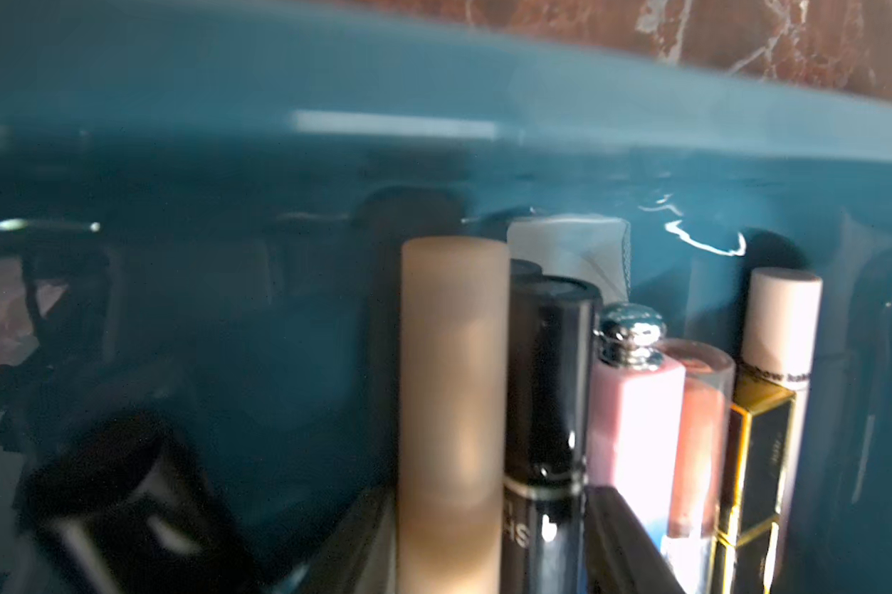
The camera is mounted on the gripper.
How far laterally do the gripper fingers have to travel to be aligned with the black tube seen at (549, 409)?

Right by 1.2 cm

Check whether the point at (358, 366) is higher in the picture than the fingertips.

Yes

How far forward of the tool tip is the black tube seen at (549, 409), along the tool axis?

1.0 cm

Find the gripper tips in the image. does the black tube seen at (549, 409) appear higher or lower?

Higher

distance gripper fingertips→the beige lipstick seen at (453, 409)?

2.7 cm

